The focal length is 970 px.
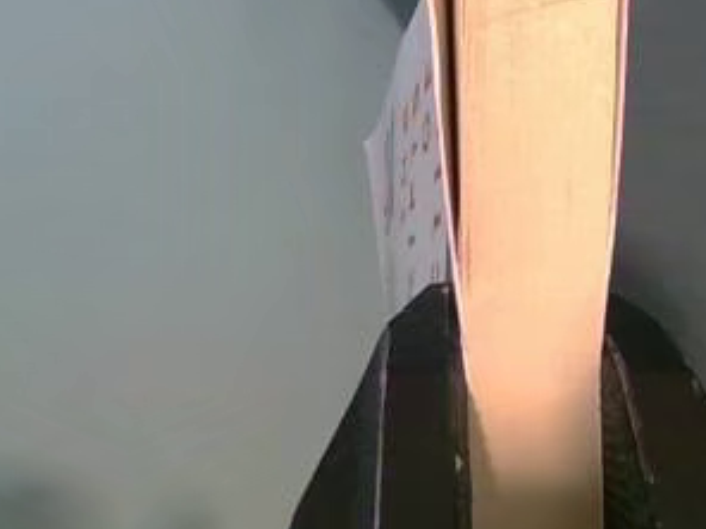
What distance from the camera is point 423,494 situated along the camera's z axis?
0.071m

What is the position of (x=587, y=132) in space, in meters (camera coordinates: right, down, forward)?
(0.021, -0.012, 0.087)

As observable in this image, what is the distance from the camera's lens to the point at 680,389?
0.080m

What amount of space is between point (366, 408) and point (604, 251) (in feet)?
0.081

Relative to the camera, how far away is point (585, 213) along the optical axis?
86 mm

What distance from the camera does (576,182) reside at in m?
0.086

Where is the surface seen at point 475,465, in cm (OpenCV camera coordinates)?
(1.0, 1.7, 8.3)

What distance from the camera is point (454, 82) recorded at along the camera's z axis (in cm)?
9.2

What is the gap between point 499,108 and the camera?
0.088m

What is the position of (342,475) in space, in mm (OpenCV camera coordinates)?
(-1, 16, 75)

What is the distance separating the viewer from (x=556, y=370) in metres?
0.083

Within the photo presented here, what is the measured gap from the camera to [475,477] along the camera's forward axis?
0.083 metres

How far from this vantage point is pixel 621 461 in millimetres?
78
